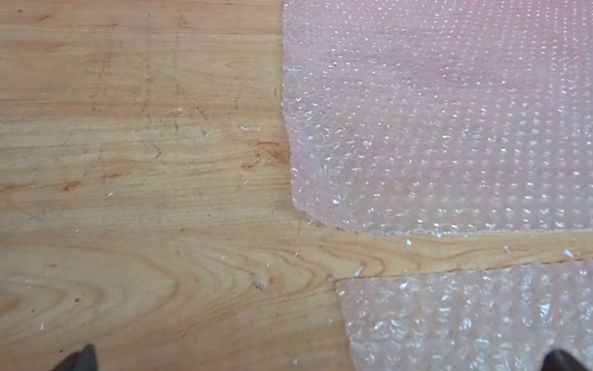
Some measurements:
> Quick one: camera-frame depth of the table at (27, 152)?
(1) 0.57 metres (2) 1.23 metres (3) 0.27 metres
3
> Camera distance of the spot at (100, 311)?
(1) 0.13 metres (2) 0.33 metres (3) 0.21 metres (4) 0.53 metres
3
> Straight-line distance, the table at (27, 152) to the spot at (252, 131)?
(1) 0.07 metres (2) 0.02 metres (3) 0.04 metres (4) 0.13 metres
4
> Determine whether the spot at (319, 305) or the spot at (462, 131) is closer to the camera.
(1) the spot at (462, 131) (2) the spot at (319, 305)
2
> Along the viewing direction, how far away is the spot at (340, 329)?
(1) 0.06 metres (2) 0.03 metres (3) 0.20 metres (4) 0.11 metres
3
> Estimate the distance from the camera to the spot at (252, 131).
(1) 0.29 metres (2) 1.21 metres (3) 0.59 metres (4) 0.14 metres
1
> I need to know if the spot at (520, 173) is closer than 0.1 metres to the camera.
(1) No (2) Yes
1
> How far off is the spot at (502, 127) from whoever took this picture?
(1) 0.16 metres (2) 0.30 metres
2
